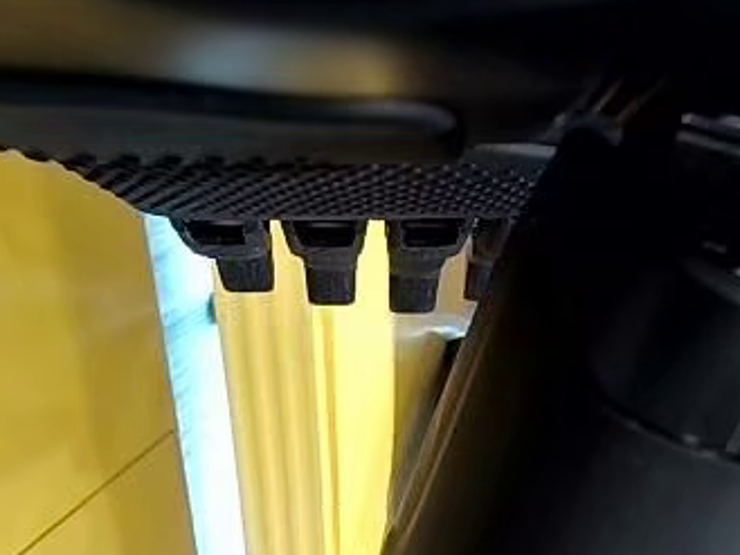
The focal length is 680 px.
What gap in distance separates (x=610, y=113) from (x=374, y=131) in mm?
20

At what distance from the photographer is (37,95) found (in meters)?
0.07

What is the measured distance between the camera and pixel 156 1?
5.4 cm

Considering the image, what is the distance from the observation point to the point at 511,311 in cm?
6.6

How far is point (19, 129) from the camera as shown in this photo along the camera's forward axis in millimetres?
70

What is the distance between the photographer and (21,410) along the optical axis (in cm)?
64.9

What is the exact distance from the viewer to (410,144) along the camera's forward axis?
0.216 ft

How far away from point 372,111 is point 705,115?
0.03 m

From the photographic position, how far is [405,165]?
0.252 feet

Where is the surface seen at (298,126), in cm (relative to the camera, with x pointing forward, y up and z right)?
(6.4, 1.3, -0.6)

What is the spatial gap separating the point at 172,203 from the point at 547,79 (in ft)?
0.19

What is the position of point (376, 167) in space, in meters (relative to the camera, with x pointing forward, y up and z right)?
(0.076, 0.012, 0.001)

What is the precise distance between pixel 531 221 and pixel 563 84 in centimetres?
1.4

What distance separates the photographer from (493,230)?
0.12m

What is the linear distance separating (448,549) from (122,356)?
2.464ft

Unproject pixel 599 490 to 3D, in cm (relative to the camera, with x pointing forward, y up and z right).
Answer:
(5.4, -1.8, 1.9)

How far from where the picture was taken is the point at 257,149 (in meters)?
0.07
